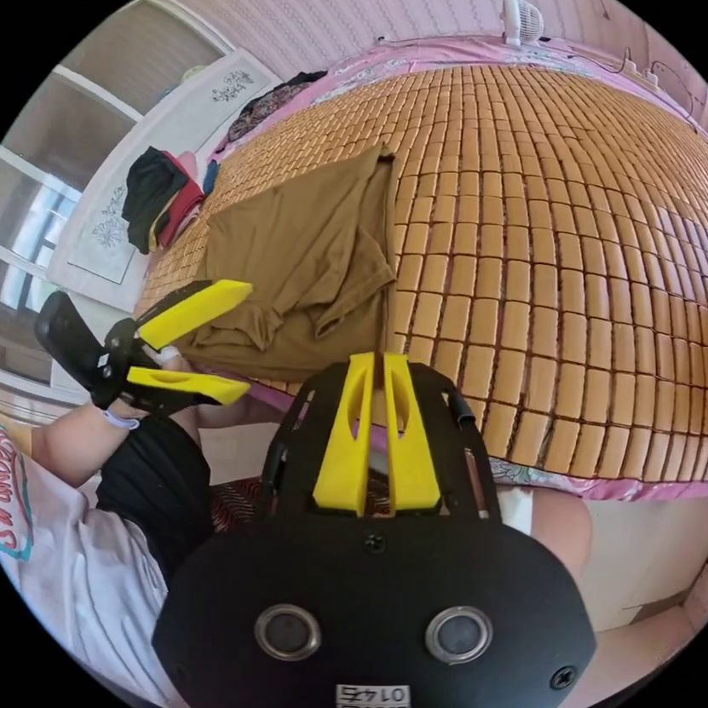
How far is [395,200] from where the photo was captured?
0.849 ft

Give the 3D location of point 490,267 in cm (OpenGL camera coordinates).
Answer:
(12.3, 8.0, -18.8)

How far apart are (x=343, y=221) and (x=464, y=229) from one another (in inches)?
5.86

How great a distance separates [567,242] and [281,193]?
429 mm

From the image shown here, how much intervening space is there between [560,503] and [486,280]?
211 millimetres

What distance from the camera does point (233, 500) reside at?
0.368m

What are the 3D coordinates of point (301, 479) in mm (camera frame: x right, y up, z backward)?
(-16, -36, -64)

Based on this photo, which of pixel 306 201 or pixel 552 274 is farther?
pixel 306 201

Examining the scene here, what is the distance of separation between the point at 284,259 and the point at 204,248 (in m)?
0.393

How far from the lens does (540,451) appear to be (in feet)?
0.457

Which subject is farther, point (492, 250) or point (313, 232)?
point (313, 232)

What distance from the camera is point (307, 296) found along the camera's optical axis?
10.47 inches

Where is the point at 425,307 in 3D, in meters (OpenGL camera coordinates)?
(0.065, 0.043, -0.209)

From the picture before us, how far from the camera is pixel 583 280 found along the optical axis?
0.143 m

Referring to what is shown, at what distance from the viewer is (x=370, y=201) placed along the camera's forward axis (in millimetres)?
271

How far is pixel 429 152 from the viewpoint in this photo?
0.843ft

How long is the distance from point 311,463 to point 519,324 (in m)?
0.188

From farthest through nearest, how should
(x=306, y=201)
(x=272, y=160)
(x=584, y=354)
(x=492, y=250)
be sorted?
(x=272, y=160) → (x=306, y=201) → (x=492, y=250) → (x=584, y=354)

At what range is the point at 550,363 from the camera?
14.8 centimetres

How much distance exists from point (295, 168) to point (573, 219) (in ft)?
1.681

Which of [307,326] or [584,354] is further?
[307,326]

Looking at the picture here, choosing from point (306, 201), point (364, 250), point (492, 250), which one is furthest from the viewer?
point (306, 201)

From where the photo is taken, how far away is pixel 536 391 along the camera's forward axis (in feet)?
0.492
